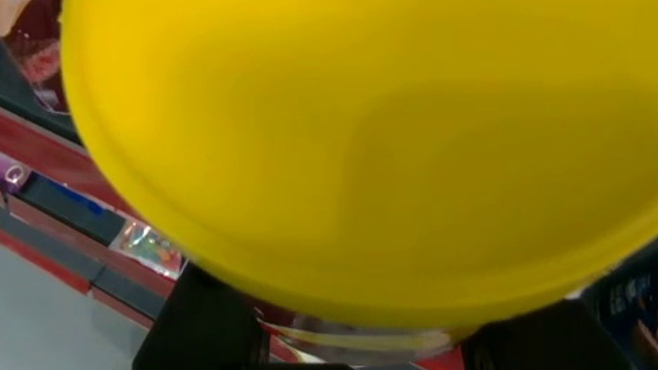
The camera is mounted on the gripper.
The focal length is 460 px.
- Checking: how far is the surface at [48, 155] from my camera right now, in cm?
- About 33.8 centimeters
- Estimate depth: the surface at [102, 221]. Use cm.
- About 74.4 centimeters
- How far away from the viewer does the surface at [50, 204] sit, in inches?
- About 29.9 inches
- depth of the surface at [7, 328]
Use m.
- About 1.129 meters
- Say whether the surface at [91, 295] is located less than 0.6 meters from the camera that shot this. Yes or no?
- No
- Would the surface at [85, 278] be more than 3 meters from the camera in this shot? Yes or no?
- No
